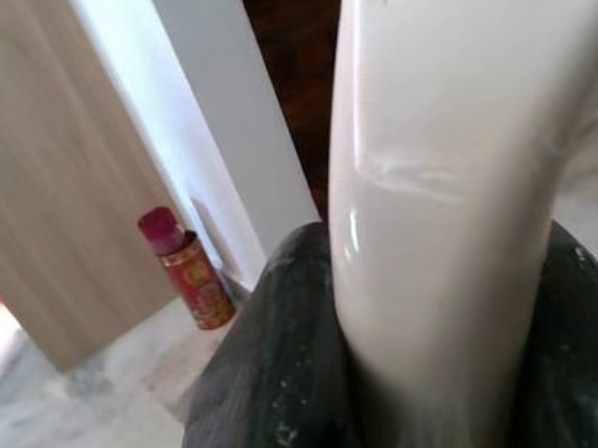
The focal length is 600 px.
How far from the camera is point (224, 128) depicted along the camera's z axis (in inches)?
39.81

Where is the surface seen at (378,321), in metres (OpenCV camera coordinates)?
(0.008, 0.010, 0.058)

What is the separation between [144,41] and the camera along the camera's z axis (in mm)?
1009

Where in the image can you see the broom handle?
[459, 123]

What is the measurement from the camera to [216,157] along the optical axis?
1040 mm

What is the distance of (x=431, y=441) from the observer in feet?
0.203

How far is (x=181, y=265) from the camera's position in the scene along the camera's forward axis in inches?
50.58

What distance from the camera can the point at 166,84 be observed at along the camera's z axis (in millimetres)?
1034

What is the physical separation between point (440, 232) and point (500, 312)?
1.0cm

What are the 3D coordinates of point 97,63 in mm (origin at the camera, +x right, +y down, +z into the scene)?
(-410, -331, 1273)

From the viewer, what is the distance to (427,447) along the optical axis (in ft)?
0.204

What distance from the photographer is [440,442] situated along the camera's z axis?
62mm

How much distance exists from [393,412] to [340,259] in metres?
0.017
